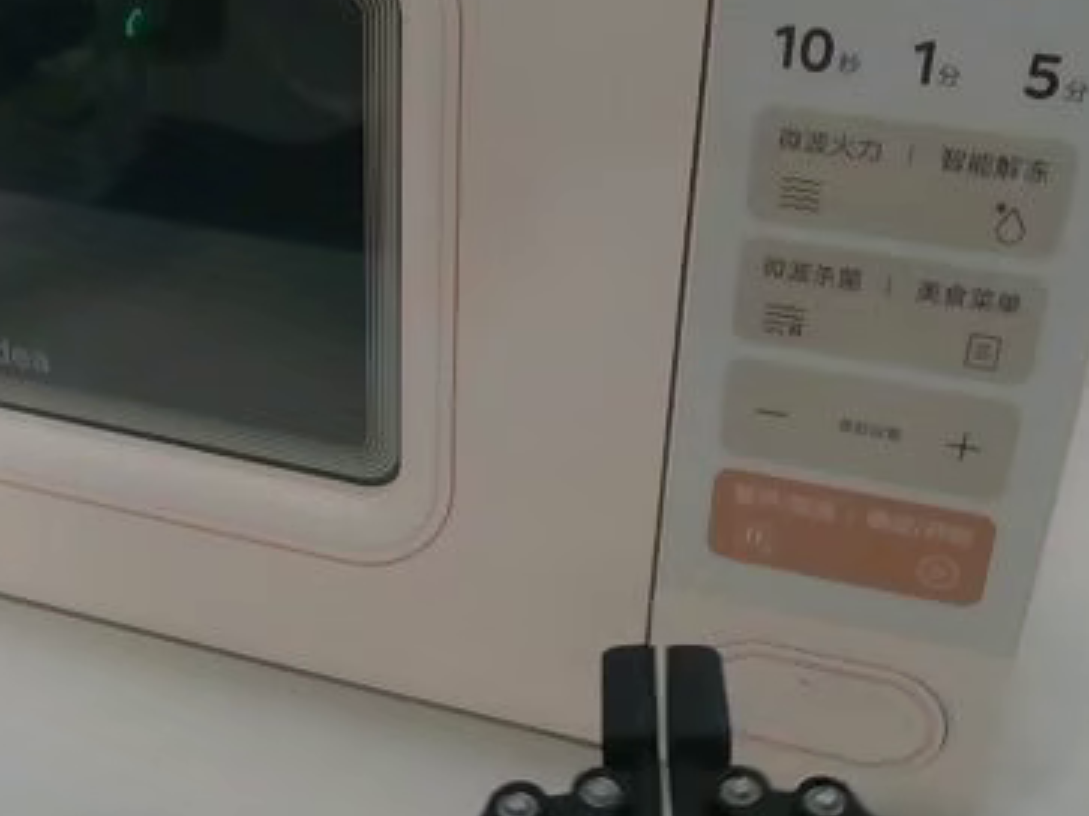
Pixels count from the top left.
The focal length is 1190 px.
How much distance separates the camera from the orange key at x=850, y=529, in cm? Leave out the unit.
24.8
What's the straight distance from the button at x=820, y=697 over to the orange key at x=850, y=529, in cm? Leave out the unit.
4.6
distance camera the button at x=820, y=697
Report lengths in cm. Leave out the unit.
26.5
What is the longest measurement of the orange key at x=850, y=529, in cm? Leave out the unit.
5.8
